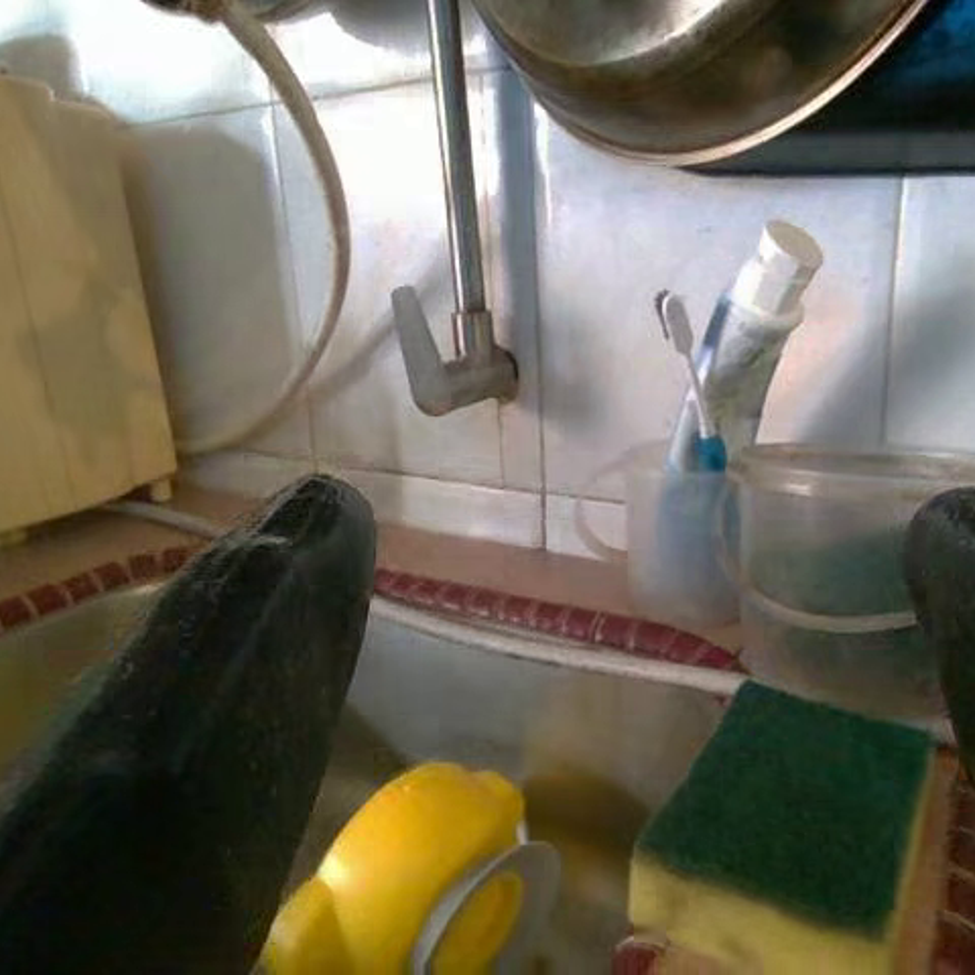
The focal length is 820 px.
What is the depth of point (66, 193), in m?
0.514
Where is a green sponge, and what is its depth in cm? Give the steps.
Location: (774, 858)
Edge pixels: (666, 806), (910, 860)
Span in pixels = √((910 − 666)² + (860 − 806)²) = 250 px
Actual span ≈ 6.5 cm
Distance = focal length × actual span / span in pixels = 820 × 6.5 / 250 = 21.3 cm
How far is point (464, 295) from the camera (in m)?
0.439
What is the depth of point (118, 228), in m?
0.550
